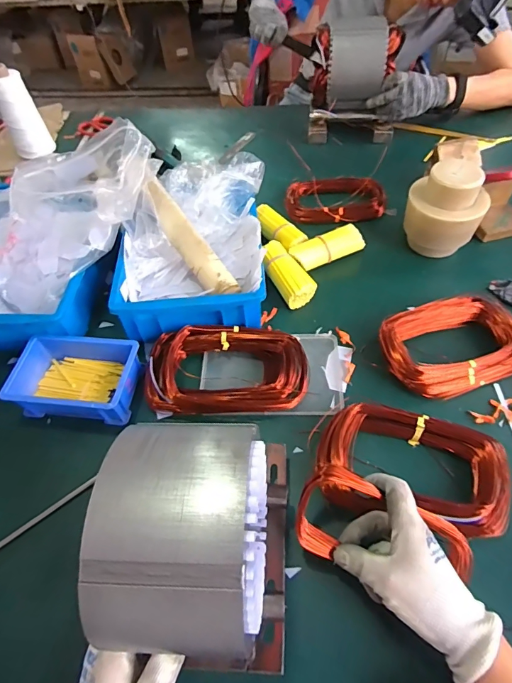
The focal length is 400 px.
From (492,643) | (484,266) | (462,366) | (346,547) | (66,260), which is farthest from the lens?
(484,266)

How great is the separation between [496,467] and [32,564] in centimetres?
49.1

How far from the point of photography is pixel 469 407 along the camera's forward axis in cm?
48.9

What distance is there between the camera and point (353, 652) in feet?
1.196

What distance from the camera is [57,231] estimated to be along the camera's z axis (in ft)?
1.988

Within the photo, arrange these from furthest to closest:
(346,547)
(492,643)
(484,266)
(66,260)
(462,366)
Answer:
(484,266)
(66,260)
(462,366)
(346,547)
(492,643)

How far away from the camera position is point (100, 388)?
519 millimetres

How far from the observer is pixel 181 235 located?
56.4cm

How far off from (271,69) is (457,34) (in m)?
0.662

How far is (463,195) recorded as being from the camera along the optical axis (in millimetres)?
564

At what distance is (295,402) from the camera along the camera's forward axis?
49.8 centimetres

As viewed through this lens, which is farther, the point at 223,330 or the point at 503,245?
the point at 503,245

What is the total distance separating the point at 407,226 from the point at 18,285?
58.9 cm

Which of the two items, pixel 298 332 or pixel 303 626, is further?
pixel 298 332

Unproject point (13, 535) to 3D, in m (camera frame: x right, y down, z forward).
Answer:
(-0.261, 0.208, 0.433)

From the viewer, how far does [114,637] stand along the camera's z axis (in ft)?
0.834

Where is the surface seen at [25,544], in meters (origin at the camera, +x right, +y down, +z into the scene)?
(-0.244, 0.215, 0.428)

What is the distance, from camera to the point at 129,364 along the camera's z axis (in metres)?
0.494

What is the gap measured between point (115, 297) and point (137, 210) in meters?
0.151

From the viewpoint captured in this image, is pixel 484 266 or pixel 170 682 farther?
pixel 484 266

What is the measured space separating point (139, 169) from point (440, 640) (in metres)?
0.626

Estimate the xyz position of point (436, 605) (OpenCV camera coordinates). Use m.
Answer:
(0.141, 0.206, 0.311)

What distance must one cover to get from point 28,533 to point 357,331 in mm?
472
